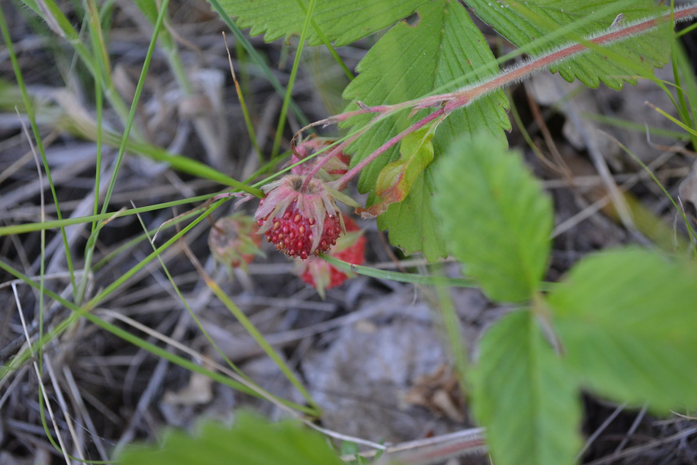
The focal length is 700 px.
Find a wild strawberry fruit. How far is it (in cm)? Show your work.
Pixel: (299, 217)
Edges: (261, 189), (336, 239)
Size in pixels = sqrt((336 - 261)^2 + (239 - 189)^2) = 90 px
Real size ≈ 1.4 cm
Distance = focal length * real size / size in pixels = 700 * 1.4 / 90 = 10.9 cm
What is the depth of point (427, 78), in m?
0.12
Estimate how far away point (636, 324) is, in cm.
7.4
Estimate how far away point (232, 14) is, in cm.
12.4
